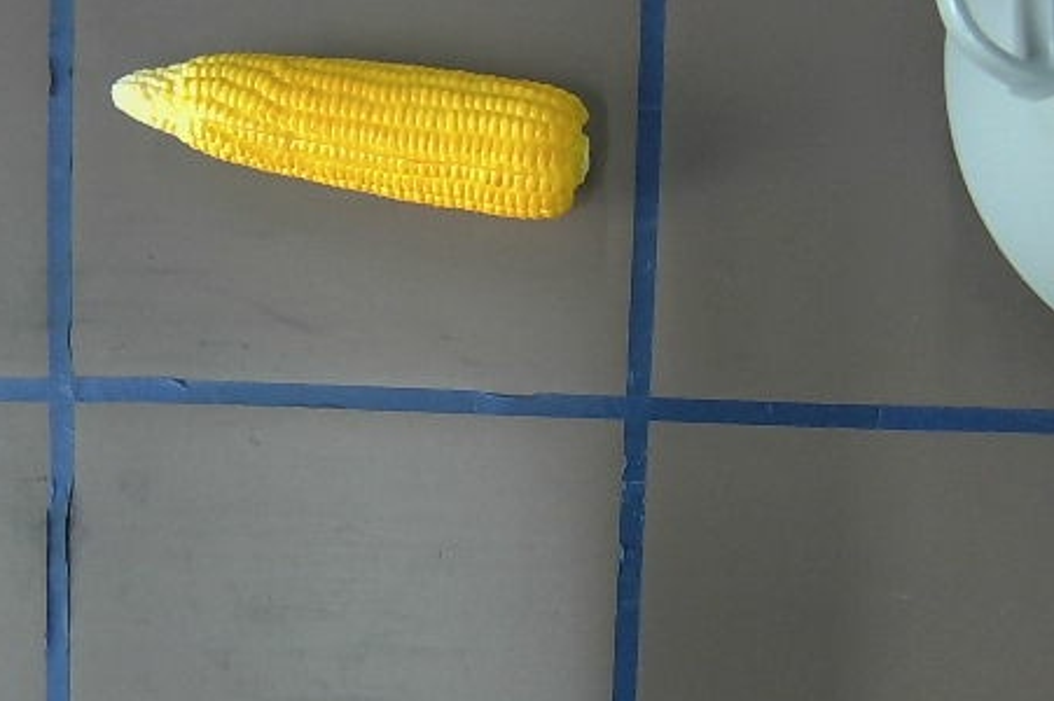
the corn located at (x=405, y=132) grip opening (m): 0.046
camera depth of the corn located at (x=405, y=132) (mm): 394
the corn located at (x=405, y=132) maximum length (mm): 184
